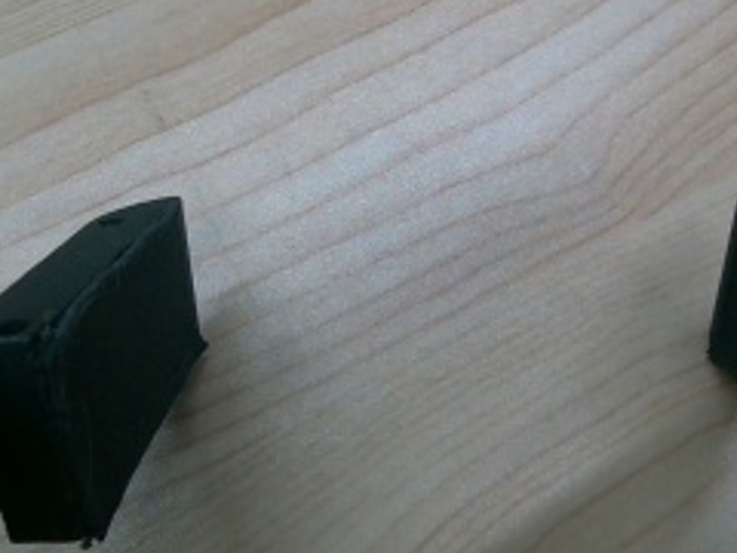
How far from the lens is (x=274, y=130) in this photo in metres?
0.12

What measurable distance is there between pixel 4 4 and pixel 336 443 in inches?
4.24

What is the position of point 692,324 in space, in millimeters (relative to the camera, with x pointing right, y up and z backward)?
(52, -8, -104)

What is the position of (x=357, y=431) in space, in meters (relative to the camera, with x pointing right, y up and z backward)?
(-0.001, -0.023, -0.101)

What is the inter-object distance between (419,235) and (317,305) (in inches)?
0.81

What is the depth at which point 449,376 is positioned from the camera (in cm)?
10.3

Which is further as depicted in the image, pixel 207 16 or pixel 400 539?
pixel 207 16

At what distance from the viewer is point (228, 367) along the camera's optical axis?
0.11m

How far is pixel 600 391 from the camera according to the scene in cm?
10.1

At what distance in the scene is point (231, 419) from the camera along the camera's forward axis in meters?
0.10

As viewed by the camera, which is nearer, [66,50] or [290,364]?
[290,364]

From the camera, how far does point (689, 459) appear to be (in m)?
0.10

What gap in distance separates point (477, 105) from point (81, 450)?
8.6 centimetres

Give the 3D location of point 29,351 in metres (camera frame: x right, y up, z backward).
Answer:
(-0.031, -0.007, -0.063)

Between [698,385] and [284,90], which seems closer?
[698,385]

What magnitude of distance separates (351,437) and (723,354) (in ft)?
0.19

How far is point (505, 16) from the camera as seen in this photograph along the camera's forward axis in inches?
5.06

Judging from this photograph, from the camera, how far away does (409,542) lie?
0.10m

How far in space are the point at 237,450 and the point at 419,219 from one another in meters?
0.05

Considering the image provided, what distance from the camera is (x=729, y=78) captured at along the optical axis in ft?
0.40

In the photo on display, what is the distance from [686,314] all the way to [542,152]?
3.7 cm
